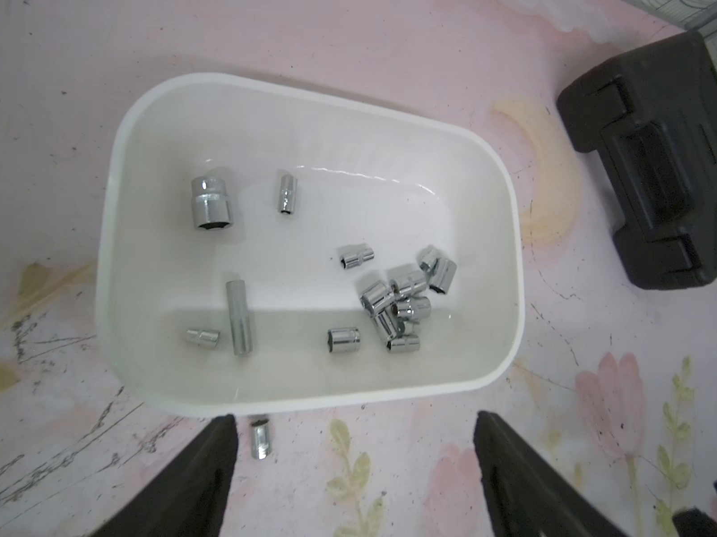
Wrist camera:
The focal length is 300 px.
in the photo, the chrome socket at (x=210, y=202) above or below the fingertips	above
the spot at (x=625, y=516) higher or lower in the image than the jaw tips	lower
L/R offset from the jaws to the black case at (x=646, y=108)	27.8 centimetres right
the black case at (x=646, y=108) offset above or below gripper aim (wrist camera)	8.0 centimetres up
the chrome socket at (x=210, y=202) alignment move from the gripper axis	9.3 centimetres left / 3.3 centimetres up
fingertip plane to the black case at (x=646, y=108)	25.6 centimetres
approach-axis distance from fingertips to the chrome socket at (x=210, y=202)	12.6 centimetres
